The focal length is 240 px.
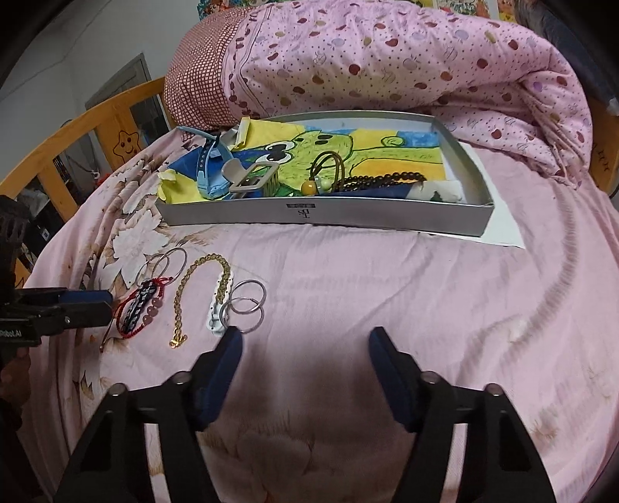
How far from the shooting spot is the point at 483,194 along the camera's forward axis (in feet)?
0.535

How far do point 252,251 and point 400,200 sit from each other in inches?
4.92

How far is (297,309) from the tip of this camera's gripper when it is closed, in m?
0.029

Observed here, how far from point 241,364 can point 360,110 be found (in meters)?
0.383

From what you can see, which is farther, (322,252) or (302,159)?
(302,159)

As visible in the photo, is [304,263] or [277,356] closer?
[277,356]

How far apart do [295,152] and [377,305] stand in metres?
0.260

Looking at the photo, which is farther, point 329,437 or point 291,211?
point 291,211

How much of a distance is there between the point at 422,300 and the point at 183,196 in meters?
0.291

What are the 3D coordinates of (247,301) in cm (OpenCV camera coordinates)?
(-4.1, 2.3, 16.5)

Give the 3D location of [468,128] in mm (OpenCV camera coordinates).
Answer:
(274, -238, 277)

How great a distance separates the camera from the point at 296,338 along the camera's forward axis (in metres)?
0.142

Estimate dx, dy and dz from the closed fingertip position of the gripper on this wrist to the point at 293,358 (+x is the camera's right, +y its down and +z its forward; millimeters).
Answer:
(-8, 16, 5)

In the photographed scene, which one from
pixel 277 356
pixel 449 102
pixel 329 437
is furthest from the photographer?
pixel 449 102

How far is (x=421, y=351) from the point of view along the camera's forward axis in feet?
0.401

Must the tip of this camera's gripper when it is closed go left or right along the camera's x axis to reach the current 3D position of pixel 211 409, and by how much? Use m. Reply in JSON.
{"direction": "left", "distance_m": 0.034}

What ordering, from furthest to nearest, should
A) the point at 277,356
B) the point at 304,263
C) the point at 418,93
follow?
the point at 418,93 > the point at 304,263 > the point at 277,356

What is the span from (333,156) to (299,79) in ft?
0.544

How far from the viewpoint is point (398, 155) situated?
0.875 ft

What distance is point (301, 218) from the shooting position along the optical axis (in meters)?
0.202

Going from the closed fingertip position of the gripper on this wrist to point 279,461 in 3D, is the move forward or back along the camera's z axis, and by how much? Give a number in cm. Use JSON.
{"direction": "back", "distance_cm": 3.4}

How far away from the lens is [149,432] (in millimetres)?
106

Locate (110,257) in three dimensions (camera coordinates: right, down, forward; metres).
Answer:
(-0.253, -0.017, 0.232)

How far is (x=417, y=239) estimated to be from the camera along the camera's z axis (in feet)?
0.577

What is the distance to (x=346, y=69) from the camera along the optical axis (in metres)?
0.254

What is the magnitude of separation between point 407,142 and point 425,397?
336 mm

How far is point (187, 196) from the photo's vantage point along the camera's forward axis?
27.4cm
